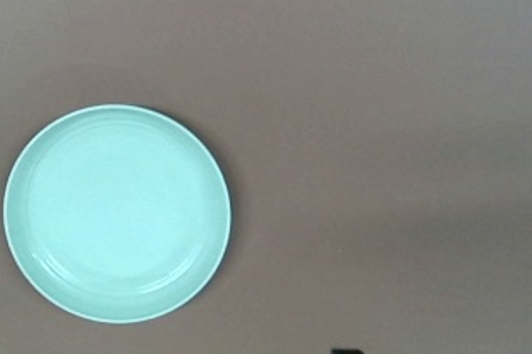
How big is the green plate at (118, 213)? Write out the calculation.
Real size ≈ 20.1 cm
Edge pixels: (2, 213), (232, 213)
Apparent size = 232 - 2 = 230 px
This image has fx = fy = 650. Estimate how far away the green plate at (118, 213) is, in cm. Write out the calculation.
Distance = focal length · real size / apparent size = 650 · 20.1 / 230 = 56.8 cm
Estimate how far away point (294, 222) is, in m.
0.590
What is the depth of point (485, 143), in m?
0.574
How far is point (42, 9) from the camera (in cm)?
56.4
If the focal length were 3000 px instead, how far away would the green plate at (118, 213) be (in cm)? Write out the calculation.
Distance = focal length · real size / apparent size = 3000 · 20.1 / 230 = 262.2 cm
